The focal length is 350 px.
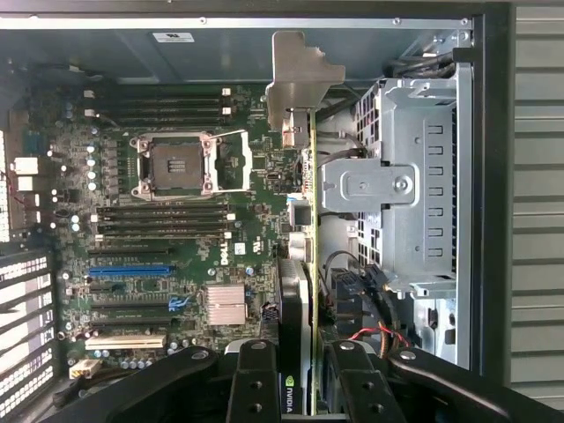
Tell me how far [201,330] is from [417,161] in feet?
0.968

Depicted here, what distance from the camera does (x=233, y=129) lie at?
0.389 m

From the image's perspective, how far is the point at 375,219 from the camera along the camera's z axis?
13.17 inches

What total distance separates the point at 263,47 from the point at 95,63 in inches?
6.52

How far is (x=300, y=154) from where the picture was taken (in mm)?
392

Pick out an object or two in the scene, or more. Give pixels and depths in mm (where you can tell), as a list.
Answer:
- bracket [299,76]
- green motherboard [176,239]: 392 mm
- silver drive cage [402,185]: 318 mm

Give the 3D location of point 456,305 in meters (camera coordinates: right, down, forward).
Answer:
(0.131, 0.067, 0.257)

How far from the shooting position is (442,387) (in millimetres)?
87

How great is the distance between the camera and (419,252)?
32.1 centimetres

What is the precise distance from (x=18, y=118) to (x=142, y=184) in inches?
5.56

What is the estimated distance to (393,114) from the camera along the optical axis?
0.314 metres

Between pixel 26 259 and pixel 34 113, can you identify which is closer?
pixel 26 259

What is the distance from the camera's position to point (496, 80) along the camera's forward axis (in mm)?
248

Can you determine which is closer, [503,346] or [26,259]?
[503,346]

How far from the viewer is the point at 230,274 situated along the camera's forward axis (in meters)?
0.397

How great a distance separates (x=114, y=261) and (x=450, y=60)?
386mm

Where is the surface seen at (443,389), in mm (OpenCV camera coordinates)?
(41, 44, 87)

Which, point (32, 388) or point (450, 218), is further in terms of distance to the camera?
point (32, 388)
